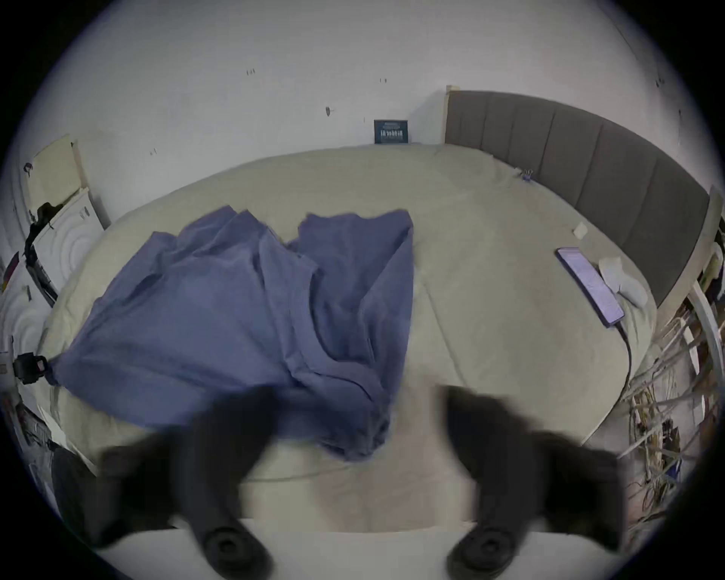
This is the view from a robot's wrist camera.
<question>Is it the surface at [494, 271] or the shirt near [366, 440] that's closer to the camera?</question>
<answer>The shirt near [366, 440].</answer>
